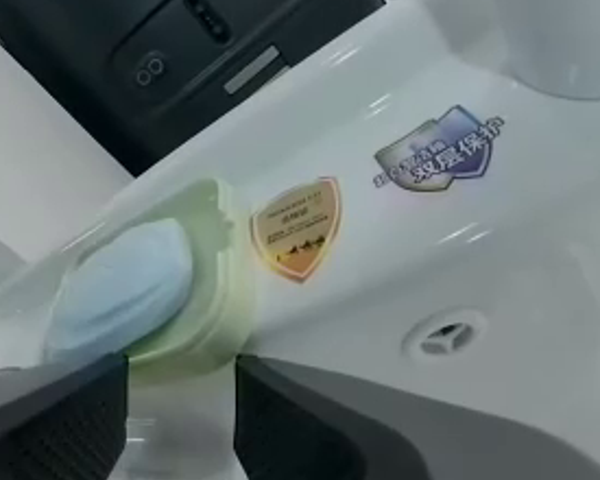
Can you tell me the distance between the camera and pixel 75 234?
0.628 feet

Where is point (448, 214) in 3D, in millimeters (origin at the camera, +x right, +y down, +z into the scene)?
(43, -6, 97)

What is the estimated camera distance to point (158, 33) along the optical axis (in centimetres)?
37.3

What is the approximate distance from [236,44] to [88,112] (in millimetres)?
255

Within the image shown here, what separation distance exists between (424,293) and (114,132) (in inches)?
19.66

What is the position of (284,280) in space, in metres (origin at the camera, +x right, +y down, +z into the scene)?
(-0.005, 0.014, 0.113)

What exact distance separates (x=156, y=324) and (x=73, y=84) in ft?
1.520

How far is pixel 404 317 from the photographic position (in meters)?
0.101

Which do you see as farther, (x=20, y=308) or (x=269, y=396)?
(x=20, y=308)

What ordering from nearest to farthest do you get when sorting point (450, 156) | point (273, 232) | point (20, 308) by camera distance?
point (450, 156) → point (273, 232) → point (20, 308)

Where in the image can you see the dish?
[219, 267]

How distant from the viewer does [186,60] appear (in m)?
0.407

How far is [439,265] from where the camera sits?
0.307ft

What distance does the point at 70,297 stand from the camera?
0.400 ft

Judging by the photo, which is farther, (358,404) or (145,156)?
(145,156)

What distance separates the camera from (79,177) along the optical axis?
33.8 cm

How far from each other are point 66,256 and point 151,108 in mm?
326

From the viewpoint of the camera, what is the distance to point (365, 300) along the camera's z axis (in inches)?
3.90
